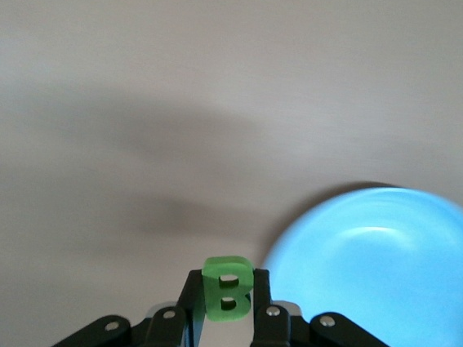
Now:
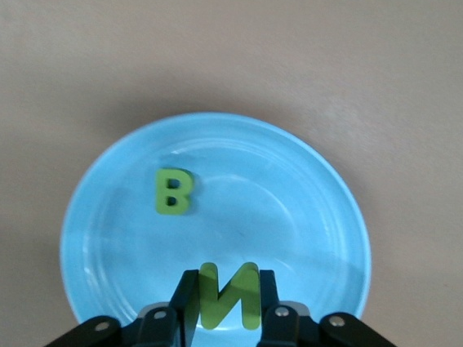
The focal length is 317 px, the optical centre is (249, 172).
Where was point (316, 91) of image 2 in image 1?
[443, 160]
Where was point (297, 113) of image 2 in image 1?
[429, 178]
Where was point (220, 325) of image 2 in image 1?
out of view
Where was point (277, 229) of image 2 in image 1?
[420, 266]
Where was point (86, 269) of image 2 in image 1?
hidden
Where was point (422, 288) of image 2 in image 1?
out of view
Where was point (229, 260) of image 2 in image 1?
[384, 295]
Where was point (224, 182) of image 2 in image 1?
[380, 236]
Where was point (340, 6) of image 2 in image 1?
[457, 97]
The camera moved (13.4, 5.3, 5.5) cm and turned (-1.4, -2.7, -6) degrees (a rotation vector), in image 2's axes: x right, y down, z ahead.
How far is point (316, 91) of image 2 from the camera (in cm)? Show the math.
Same point in image 1: (443, 160)
Lens distortion: small
Without the rotation = (443, 160) rotated by (1.4, 2.7, 6) degrees = (465, 174)
Parallax in x = 465 - 316 = 149 px
Pixels from centre = 465 - 249 = 216 px
Depth = (focal length × move right - pixels from centre × move ahead) / parallax = (317 × 13.4 - 216 × 5.5) / 149 = (4247.8 - 1188) / 149 = 3059.8 / 149 = 20.5 cm
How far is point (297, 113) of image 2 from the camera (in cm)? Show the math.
Same point in image 1: (429, 178)
Lens distortion: small
Without the rotation = (429, 178) rotated by (1.4, 2.7, 6) degrees = (448, 190)
Parallax in x = 448 - 297 = 151 px
Pixels from centre = 448 - 249 = 199 px
Depth = (focal length × move right - pixels from centre × move ahead) / parallax = (317 × 13.4 - 199 × 5.5) / 151 = (4247.8 - 1094.5) / 151 = 3153.3 / 151 = 20.9 cm
